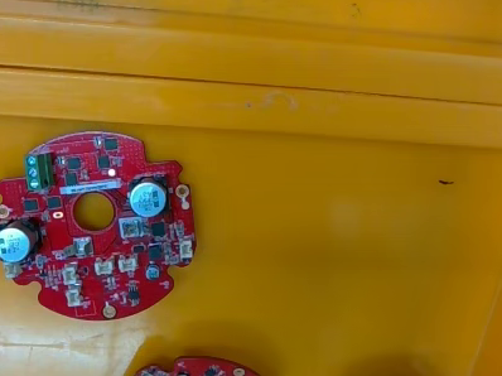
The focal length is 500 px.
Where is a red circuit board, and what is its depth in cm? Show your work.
Location: (111, 167)
Endpoints: (82, 132), (109, 318)
Span in the image = sqrt((109 - 82)^2 + (318 - 132)^2) = 188 px
Physical span: about 9.2 cm
Depth = focal length * physical span / span in the image = 500 * 9.2 / 188 = 24.5 cm
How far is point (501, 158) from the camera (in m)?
0.25
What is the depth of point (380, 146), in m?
0.24
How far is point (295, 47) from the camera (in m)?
0.16
